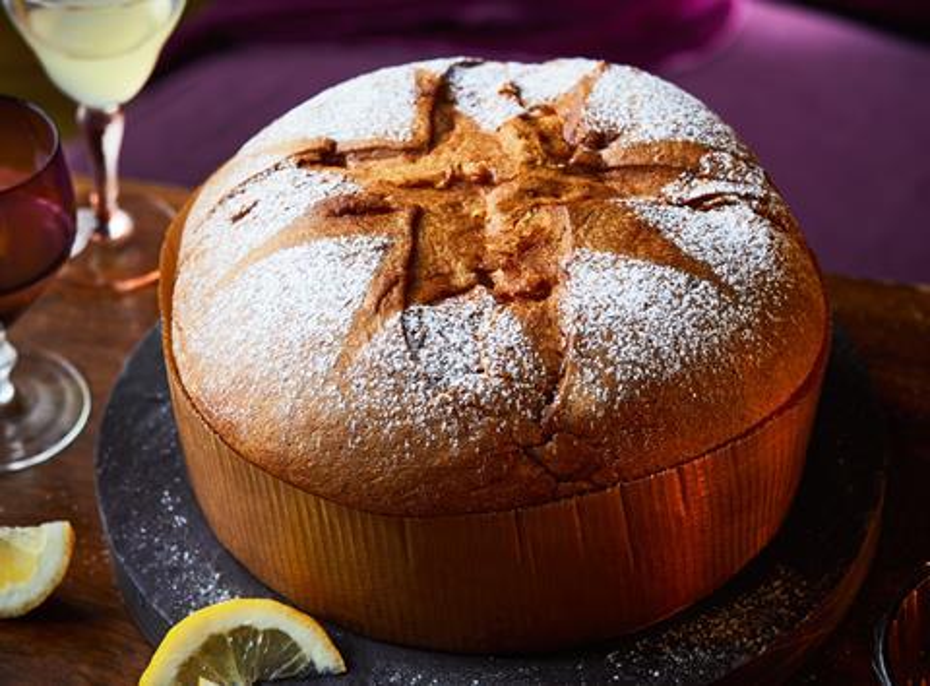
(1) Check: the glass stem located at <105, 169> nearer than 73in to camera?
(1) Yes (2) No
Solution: 1
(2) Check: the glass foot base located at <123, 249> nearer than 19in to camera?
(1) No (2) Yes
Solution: 1
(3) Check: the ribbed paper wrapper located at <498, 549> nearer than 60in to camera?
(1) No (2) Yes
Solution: 2
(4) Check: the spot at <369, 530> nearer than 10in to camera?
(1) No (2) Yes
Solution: 1
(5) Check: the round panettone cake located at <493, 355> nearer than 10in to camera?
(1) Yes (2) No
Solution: 2
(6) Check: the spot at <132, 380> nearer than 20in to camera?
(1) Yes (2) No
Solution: 2
